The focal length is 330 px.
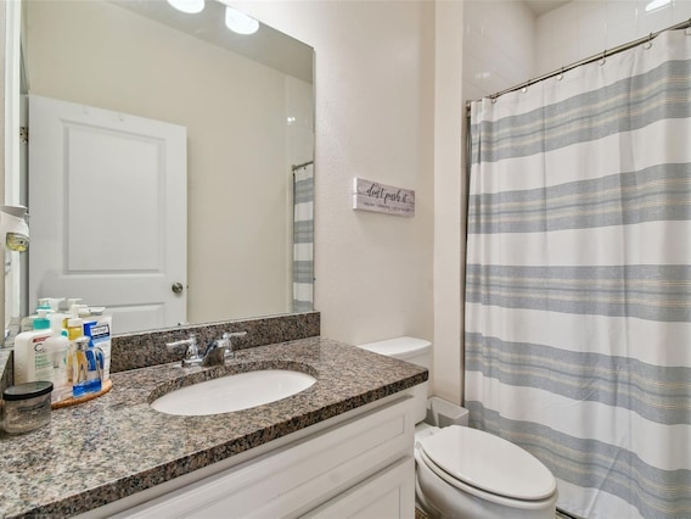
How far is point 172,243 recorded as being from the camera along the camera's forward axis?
105 centimetres

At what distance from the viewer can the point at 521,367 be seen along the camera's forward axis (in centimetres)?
157

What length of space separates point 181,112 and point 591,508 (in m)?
2.16

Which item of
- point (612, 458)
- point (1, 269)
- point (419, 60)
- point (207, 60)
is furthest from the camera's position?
point (419, 60)

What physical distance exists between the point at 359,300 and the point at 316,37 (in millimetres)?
1129

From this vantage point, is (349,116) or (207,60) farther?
(349,116)

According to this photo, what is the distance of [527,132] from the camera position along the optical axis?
159 cm

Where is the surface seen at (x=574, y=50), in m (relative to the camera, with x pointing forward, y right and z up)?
(2.20, 1.52, 1.38)

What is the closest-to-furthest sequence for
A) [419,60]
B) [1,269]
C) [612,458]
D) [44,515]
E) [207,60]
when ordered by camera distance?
[44,515] < [1,269] < [207,60] < [612,458] < [419,60]

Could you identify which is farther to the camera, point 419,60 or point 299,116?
point 419,60

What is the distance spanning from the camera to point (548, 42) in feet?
7.71

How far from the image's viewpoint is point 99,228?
92 centimetres

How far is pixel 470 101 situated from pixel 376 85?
0.57 m

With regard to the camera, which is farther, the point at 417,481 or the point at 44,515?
the point at 417,481

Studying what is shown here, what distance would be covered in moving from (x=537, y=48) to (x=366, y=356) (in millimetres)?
2606

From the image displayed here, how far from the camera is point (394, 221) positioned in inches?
66.1

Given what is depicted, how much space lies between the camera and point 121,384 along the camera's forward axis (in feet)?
2.70

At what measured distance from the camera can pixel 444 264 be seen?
184cm

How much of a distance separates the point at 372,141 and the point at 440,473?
4.47ft

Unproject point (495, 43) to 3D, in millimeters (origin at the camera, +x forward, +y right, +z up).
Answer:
(1976, 891, 1281)

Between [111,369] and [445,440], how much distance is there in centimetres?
114

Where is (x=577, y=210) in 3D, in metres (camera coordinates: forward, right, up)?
(1.43, 0.99, 0.21)

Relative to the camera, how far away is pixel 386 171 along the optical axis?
5.35 feet
